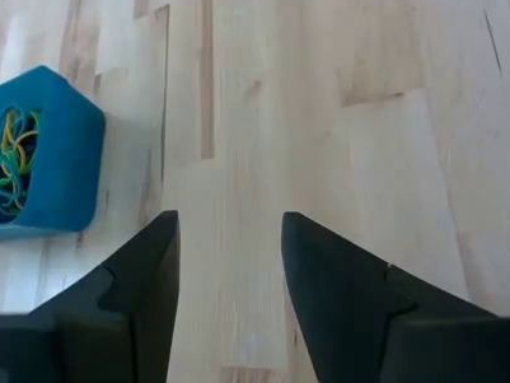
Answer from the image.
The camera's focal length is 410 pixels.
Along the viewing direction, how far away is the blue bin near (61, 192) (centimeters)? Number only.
30.5
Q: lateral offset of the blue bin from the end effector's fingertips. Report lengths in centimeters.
10.9 to the left
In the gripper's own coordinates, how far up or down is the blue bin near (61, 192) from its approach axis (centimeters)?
7.3 down
